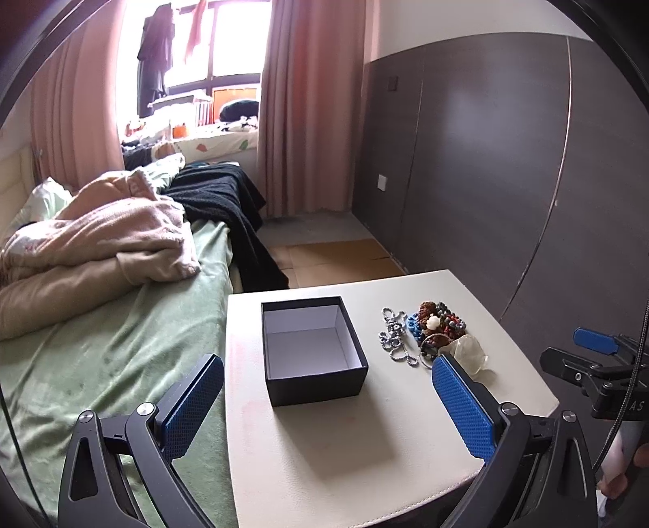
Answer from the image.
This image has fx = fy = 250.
Operator: How far is the spot at (355, 90) from where the picture was taken?
A: 2.355 m
B: 0.642 m
C: 1.230 m
Robot: C: 1.230 m
Operator: In this picture, how far from the camera is the spot at (405, 327)?
A: 0.354 m
B: 0.180 m
C: 0.695 m
D: 0.091 m
Robot: A: 0.354 m
Operator: So how much further back is the spot at (265, 75) than the spot at (401, 301), then?
A: 1.124 m
B: 0.632 m
Robot: B: 0.632 m
Operator: Kindly provide the distance between the spot at (355, 90) and the spot at (401, 301).
A: 2.323 m
B: 0.959 m
C: 3.616 m
D: 1.492 m
Robot: D: 1.492 m
Operator: What is the distance between the camera and the spot at (157, 238)?
A: 0.191 m
B: 0.396 m
Robot: B: 0.396 m
Operator: camera distance: the spot at (457, 174) less than the spot at (262, 485)?
A: Yes
B: No
Robot: B: No
